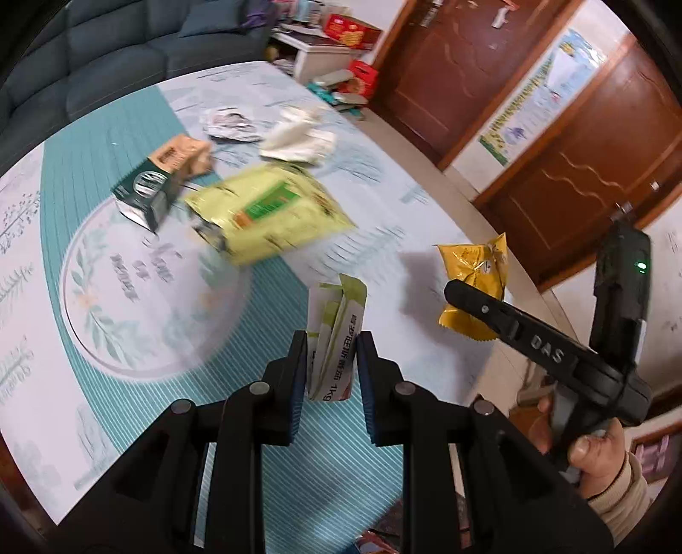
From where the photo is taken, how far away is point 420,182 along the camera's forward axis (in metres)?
1.763

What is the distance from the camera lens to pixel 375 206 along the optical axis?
1.119 feet

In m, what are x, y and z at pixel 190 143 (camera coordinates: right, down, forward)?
(-0.168, -0.146, 0.246)

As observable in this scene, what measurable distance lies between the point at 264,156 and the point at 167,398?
30.4cm

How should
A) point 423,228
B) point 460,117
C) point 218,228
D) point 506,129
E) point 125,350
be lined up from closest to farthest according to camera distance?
1. point 125,350
2. point 218,228
3. point 423,228
4. point 506,129
5. point 460,117

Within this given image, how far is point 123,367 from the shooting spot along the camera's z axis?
16.2 cm

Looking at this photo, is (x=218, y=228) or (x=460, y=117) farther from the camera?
(x=460, y=117)

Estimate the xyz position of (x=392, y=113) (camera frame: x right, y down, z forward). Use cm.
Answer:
(55.4, -148.5, 213.6)

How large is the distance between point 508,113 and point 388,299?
191.5 cm

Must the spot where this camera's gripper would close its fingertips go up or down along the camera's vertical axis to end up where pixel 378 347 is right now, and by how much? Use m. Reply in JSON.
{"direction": "down", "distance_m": 0.045}

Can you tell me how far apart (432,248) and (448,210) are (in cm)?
159.3

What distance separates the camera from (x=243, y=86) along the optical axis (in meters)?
0.388

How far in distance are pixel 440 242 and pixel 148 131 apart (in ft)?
1.535

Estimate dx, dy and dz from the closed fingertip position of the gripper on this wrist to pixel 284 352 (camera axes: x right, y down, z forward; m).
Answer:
(-0.044, 0.040, 0.092)

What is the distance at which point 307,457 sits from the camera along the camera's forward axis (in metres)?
0.185

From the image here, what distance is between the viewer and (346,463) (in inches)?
7.55

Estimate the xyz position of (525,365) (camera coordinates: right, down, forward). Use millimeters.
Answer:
(1300, 657, 1346)

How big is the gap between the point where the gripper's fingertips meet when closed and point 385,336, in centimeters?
14.7

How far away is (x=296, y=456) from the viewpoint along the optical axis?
0.600 feet

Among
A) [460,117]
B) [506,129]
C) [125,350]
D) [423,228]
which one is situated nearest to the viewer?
[125,350]

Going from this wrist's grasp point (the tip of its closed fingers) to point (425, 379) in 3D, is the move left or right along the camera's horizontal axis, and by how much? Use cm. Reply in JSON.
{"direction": "right", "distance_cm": 9.9}

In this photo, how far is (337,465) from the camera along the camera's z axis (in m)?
0.188

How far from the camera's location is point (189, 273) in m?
0.223

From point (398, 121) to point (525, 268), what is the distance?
5.745 feet

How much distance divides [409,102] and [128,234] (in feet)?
8.051

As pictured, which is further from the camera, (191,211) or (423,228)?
(423,228)
